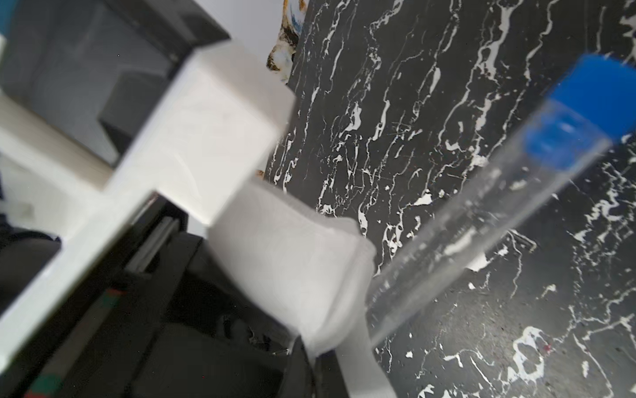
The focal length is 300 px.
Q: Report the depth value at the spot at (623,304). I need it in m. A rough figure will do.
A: 0.21
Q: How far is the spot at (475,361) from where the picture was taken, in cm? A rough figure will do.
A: 29
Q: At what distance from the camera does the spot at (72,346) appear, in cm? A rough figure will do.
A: 7
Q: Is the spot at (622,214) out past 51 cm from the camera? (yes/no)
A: No
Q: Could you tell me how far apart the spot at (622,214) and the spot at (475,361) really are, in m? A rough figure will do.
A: 0.17
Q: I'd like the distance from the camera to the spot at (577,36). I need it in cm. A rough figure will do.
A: 23
